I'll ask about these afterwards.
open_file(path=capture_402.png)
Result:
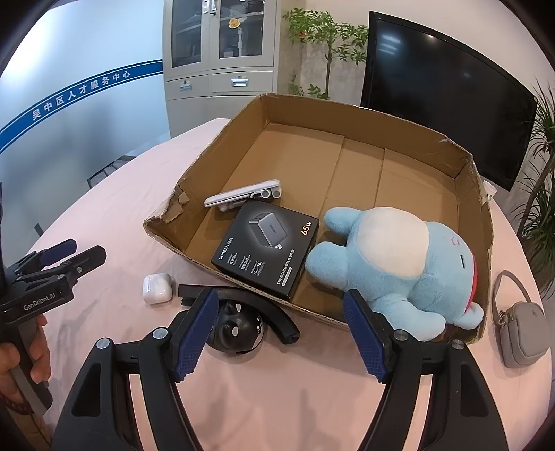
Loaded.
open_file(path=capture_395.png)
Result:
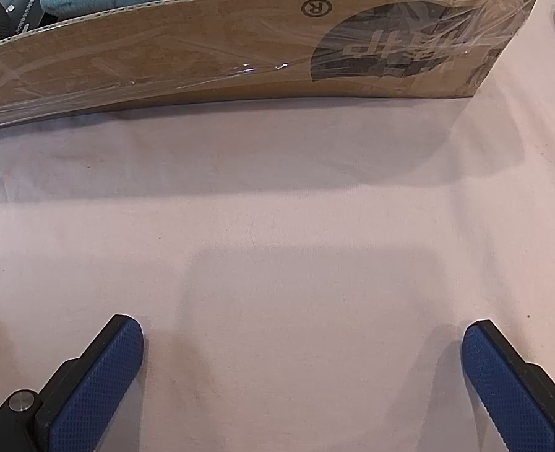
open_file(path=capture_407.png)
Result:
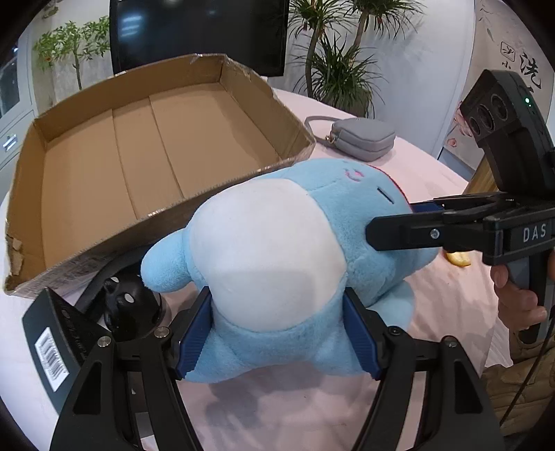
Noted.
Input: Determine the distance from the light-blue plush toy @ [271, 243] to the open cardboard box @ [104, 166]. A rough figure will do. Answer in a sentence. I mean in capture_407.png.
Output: The direct distance between the light-blue plush toy @ [271, 243] and the open cardboard box @ [104, 166] works out to 31 cm.
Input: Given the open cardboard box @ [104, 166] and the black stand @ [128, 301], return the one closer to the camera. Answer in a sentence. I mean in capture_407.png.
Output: Looking at the open cardboard box @ [104, 166] and the black stand @ [128, 301], the camera sits closer to the black stand.
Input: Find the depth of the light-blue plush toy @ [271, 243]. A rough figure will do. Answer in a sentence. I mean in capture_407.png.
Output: The camera sees the light-blue plush toy @ [271, 243] at a depth of 10 cm.
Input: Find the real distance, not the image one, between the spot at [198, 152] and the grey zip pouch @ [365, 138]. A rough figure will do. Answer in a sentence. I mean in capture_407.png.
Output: The actual distance between the spot at [198, 152] and the grey zip pouch @ [365, 138] is close to 30 cm.
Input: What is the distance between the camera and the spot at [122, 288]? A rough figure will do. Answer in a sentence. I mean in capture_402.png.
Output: Seen from the camera, the spot at [122, 288] lies at a depth of 25 cm.
